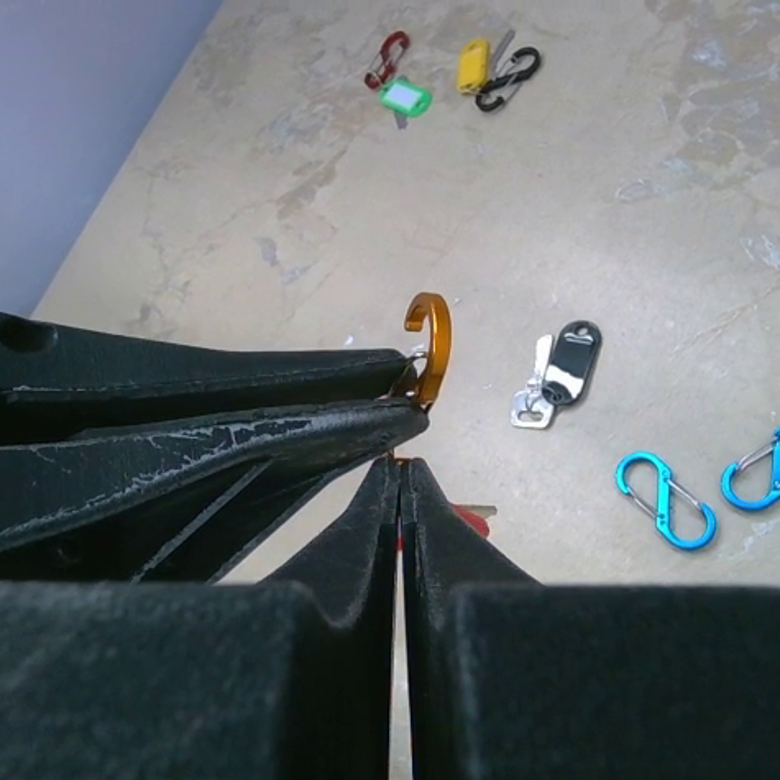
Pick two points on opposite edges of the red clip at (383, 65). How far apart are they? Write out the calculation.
Actual size ≈ 5.3 cm
Opposite edges: (372, 89), (402, 31)
Size in pixels = √((402 − 372)² + (89 − 31)²) = 65 px
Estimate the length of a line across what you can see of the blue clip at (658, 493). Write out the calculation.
Actual size ≈ 5.1 cm
Opposite edges: (623, 458), (706, 542)
Size in pixels = √((706 − 623)² + (542 − 458)²) = 118 px
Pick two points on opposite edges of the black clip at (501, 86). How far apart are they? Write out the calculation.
Actual size ≈ 5.2 cm
Opposite edges: (480, 109), (536, 49)
Size in pixels = √((536 − 480)² + (109 − 49)²) = 82 px
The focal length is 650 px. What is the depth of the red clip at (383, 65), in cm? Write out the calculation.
Depth = focal length × actual size / size in pixels = 650 × 5.3 / 65 = 53.0 cm
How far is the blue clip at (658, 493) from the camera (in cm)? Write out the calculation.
Depth = focal length × actual size / size in pixels = 650 × 5.1 / 118 = 28.1 cm
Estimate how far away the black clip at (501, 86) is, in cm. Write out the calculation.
Depth = focal length × actual size / size in pixels = 650 × 5.2 / 82 = 41.2 cm
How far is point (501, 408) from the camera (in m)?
0.352
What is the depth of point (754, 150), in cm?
32.5
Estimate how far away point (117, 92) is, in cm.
67.0
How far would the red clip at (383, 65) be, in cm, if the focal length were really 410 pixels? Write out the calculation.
Depth = focal length × actual size / size in pixels = 410 × 5.3 / 65 = 33.4 cm
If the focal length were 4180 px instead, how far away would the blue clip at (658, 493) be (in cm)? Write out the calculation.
Depth = focal length × actual size / size in pixels = 4180 × 5.1 / 118 = 180.7 cm
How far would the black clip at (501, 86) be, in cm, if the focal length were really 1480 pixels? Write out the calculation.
Depth = focal length × actual size / size in pixels = 1480 × 5.2 / 82 = 93.9 cm
